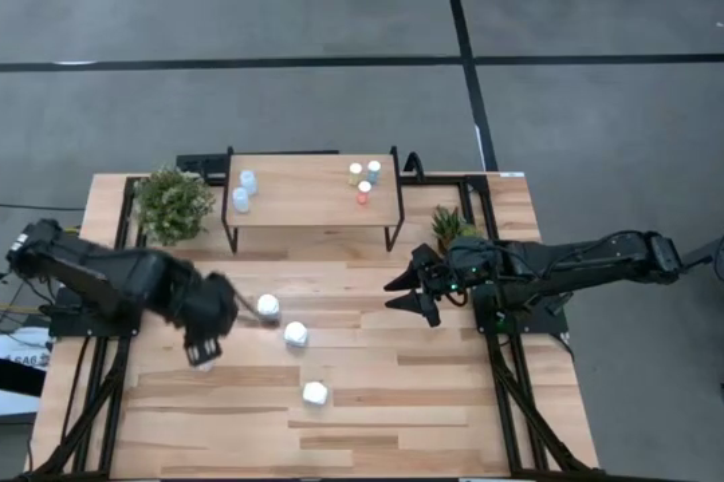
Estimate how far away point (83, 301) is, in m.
0.88
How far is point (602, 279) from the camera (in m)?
0.80
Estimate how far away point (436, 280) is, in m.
0.79
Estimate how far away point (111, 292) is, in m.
0.89
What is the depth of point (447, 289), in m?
0.80
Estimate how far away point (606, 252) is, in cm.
72.0
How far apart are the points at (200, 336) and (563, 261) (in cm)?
63.3
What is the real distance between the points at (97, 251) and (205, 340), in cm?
22.3
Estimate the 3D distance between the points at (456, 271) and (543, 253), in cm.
14.8
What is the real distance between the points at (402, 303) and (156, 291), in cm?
46.9
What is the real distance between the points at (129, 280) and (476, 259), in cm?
54.0
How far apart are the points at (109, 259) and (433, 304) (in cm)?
53.2
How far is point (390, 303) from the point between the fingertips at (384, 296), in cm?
3.6
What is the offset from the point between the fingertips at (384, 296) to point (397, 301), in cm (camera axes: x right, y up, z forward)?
1.7, -0.5, -4.4
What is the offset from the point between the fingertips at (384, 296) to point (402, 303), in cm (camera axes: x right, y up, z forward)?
2.7, -0.7, -4.6
